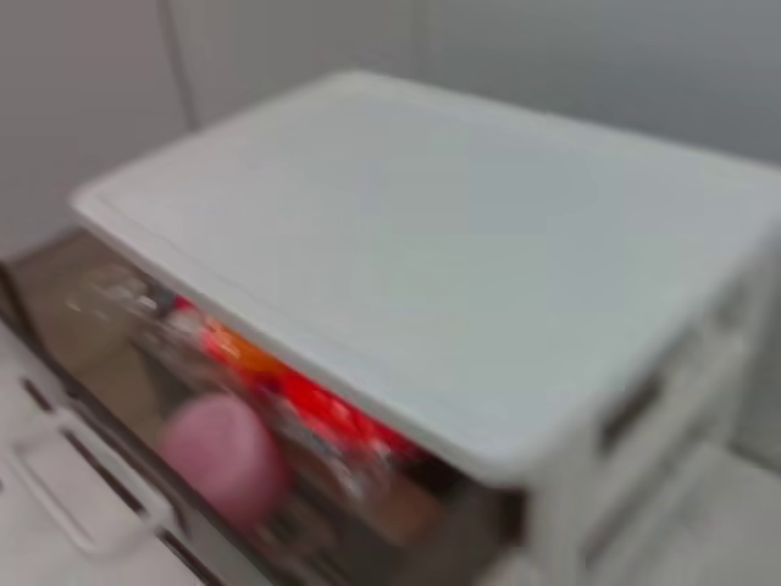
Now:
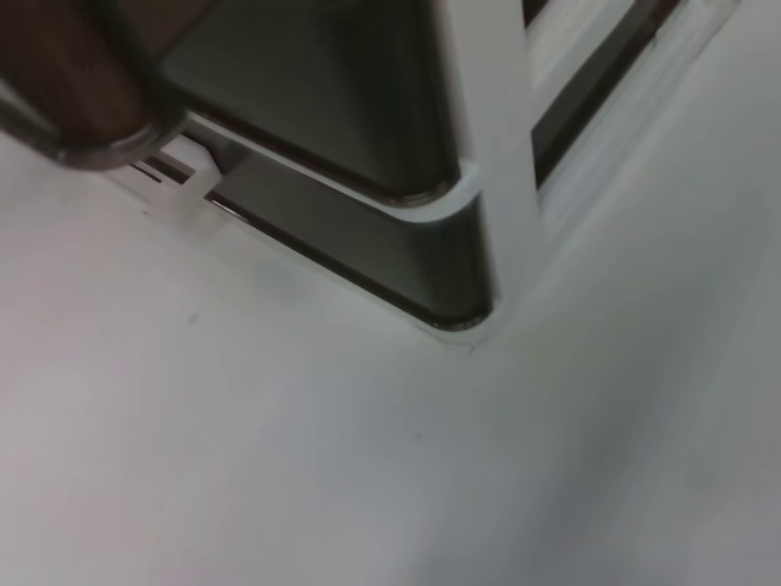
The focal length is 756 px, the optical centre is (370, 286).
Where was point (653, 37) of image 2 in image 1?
[634, 537]
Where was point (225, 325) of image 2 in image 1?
out of view
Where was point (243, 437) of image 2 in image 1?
out of view
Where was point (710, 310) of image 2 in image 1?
out of view
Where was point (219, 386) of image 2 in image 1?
out of view
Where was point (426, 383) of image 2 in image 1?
out of view
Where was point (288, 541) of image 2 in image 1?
out of view
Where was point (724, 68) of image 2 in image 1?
[682, 566]
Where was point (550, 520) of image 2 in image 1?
out of view
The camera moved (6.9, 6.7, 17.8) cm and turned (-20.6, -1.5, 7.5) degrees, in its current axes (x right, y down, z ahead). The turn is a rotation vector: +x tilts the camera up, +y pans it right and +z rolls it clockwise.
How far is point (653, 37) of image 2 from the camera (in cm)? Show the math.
In image 1: (634, 537)
Lens distortion: small
Corrected for the turn = (634, 537) rotated by (20.6, 1.5, -7.5) degrees = (657, 222)
Disparity in y = 222 - 37 = 185 px
Pixels from centre = 222 - 286 = -64 px
Depth = (focal length × move down - pixels from centre × move ahead) / disparity = (756 × 6.7 - (-64) × 17.8) / 185 = (5065.2 - (-1139.2)) / 185 = 6204.4 / 185 = 33.5 cm
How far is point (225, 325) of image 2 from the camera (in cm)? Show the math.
In image 1: out of view, so can't triangulate
Depth by eye ≈ 33.8 cm
